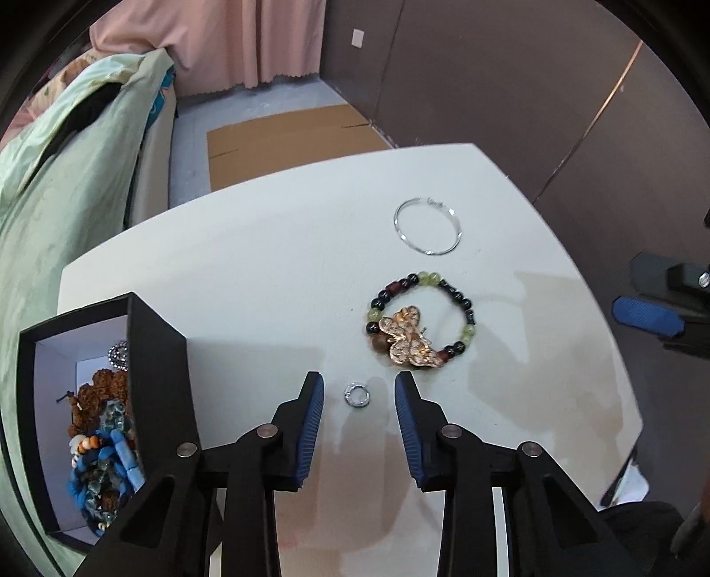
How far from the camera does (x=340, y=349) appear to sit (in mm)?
146

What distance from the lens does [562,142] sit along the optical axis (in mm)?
364

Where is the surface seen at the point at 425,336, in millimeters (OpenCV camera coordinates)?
(39, 16, 154)

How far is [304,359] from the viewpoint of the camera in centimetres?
14.1

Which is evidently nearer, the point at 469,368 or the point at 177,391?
the point at 177,391

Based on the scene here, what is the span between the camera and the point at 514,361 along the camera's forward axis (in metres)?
0.155

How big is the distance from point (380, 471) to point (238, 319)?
0.112 meters

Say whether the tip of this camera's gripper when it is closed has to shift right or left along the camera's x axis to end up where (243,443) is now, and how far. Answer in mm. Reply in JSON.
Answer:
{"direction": "left", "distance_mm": 33}

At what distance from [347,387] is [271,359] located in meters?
0.043

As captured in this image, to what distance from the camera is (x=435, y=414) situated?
0.268ft

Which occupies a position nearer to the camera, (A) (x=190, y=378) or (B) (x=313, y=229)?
(A) (x=190, y=378)

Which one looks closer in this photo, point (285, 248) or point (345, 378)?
point (345, 378)

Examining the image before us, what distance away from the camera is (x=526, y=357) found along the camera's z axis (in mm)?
157

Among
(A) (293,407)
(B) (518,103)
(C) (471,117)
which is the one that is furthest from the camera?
(C) (471,117)

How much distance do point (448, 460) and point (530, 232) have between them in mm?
219

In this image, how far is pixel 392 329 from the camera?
146 mm

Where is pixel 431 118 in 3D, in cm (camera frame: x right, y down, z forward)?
(23.1, -58.9, 67.6)

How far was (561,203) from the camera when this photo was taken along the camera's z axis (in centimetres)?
44.0

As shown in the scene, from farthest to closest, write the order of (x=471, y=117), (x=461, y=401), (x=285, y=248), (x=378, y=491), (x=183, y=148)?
1. (x=183, y=148)
2. (x=471, y=117)
3. (x=285, y=248)
4. (x=461, y=401)
5. (x=378, y=491)

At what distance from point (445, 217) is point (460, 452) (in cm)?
17.5

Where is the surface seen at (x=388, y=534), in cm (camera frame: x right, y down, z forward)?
(1.6, 11.8, 10.6)

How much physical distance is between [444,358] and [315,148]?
961 millimetres

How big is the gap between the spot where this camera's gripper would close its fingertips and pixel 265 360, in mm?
49

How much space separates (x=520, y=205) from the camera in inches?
8.46

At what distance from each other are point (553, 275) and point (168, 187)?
1065mm

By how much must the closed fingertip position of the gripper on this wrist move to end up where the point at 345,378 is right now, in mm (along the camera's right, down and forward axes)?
(-6, 2, 9)

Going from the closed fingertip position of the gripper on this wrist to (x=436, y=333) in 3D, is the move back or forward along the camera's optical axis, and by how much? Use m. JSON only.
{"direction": "forward", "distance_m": 0.025}
